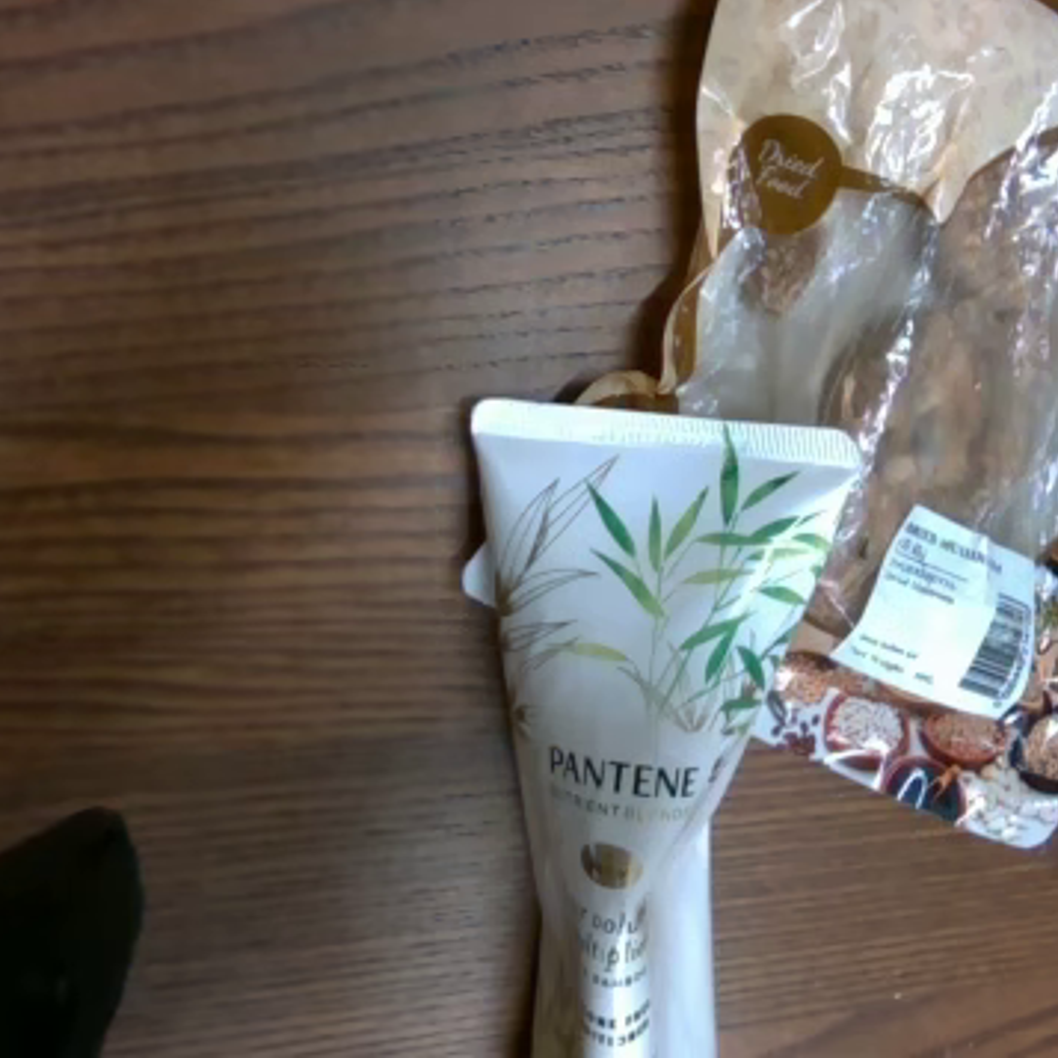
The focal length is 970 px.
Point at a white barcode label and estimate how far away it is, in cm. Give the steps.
Position in the image: (937, 641)
Endpoints: (916, 694), (992, 543)
Size in pixels = sqrt((992 - 916)^2 + (694 - 543)^2) = 169 px
True size ≈ 3.8 cm
Distance = focal length * true size / size in pixels = 970 * 3.8 / 169 = 21.8 cm
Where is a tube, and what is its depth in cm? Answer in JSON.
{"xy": [662, 514], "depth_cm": 20.0}
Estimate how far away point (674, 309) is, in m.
0.205
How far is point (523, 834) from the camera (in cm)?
23.6
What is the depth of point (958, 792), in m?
0.231
